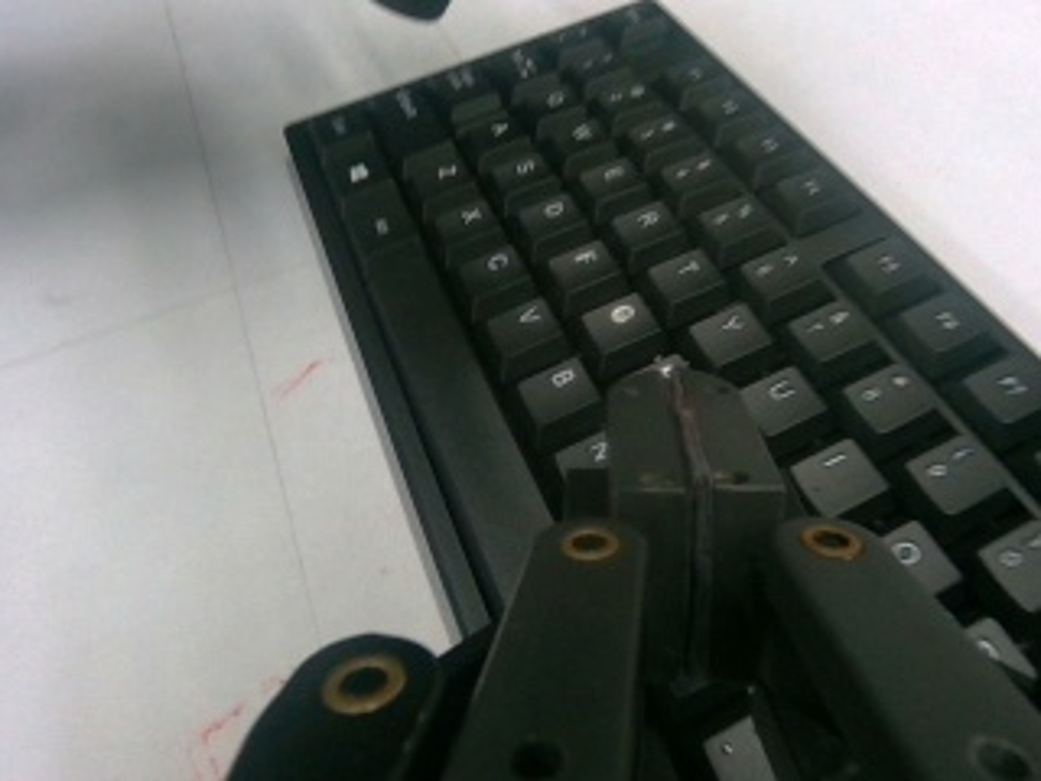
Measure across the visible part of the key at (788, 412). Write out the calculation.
Physical span ≈ 1.5 cm
Endpoints: (768, 377), (806, 442)
Span in pixels = √((806 − 768)² + (442 − 377)²) = 75 px
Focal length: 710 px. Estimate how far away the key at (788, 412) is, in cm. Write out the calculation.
Distance = focal length × physical span / span in pixels = 710 × 1.5 / 75 = 14.2 cm
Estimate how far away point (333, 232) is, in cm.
18.5
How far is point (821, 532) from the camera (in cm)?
7.2
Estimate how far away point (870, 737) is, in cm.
5.0
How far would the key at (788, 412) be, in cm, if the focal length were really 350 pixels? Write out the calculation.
Distance = focal length × physical span / span in pixels = 350 × 1.5 / 75 = 7.0 cm
